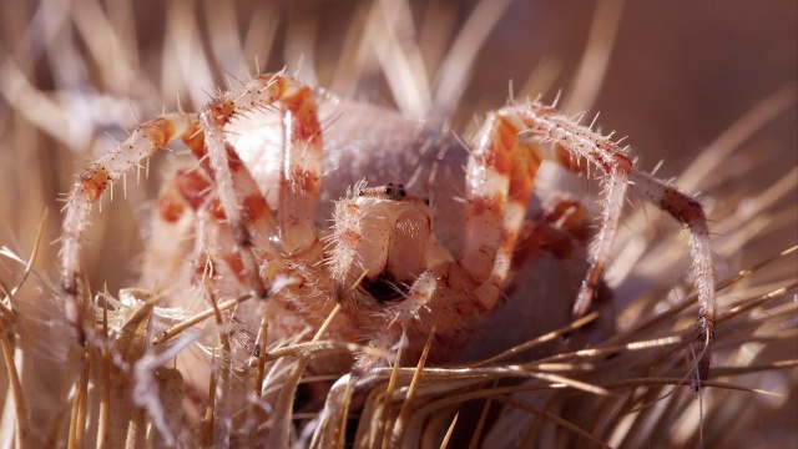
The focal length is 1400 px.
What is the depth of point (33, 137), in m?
0.059
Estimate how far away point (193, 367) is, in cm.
4.4
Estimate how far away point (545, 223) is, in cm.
4.9
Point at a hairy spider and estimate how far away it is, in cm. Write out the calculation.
Location: (369, 223)
Edge pixels: (70, 203), (703, 228)
Apparent size = sqrt((703 - 70)**2 + (228 - 203)**2) = 633 px
Physical size ~ 2.0 cm
Depth = focal length * physical size / apparent size = 1400 * 2.0 / 633 = 4.4 cm
